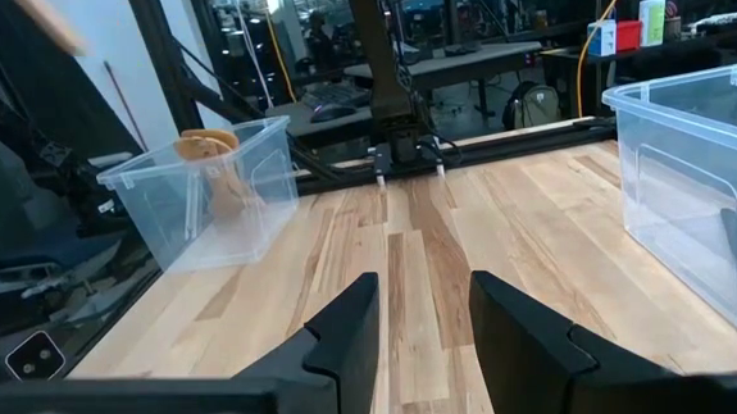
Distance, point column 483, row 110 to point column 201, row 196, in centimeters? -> 367.2 cm
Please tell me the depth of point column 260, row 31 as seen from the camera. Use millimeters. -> 3641 mm
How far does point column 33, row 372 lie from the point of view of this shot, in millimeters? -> 386 mm
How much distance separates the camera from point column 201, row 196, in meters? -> 0.510 m
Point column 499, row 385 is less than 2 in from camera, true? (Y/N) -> N
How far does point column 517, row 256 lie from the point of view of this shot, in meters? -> 0.434 m
